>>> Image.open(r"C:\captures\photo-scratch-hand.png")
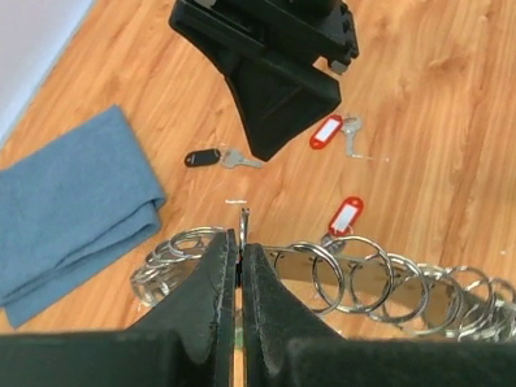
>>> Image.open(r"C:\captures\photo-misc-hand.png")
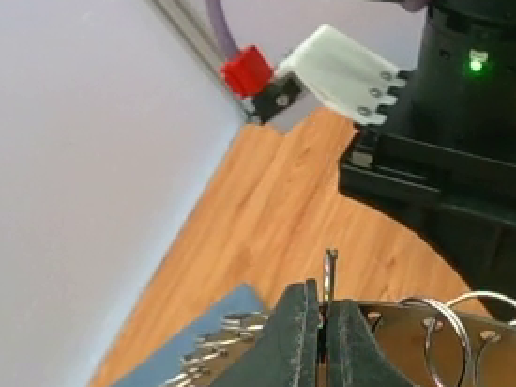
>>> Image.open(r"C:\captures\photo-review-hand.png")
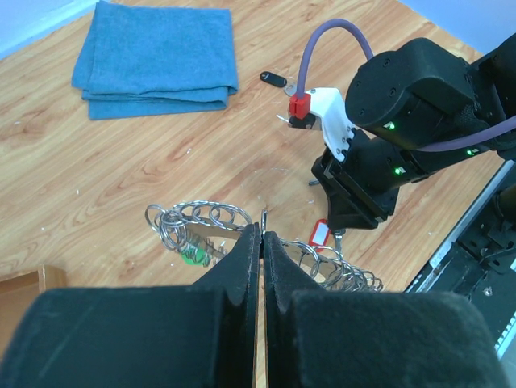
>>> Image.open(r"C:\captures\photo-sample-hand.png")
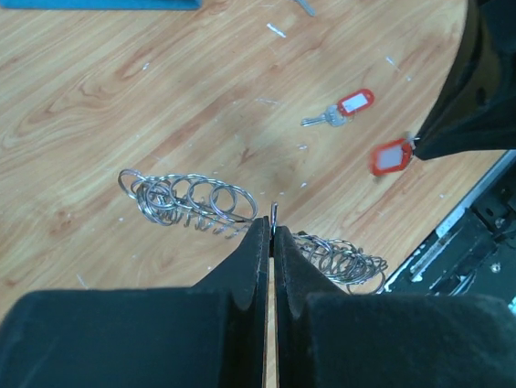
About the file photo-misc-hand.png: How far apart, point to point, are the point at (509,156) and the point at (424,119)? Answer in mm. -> 41 mm.
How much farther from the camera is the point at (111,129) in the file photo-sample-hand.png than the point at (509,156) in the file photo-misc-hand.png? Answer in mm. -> 67 mm.
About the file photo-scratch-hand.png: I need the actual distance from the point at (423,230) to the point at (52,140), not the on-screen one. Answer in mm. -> 494 mm.
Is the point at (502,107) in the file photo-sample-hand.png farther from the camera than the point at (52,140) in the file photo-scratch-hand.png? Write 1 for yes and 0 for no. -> 0
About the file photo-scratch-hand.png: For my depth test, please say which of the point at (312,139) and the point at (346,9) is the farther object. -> The point at (312,139).
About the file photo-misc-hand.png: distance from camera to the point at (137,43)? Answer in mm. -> 923 mm.
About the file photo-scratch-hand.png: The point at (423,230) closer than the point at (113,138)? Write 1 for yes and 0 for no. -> 1
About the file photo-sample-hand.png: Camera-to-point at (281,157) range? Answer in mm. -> 394 mm.
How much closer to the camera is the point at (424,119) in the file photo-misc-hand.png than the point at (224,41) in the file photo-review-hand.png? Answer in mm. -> 208 mm.
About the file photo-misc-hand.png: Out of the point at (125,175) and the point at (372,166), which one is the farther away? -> The point at (125,175).
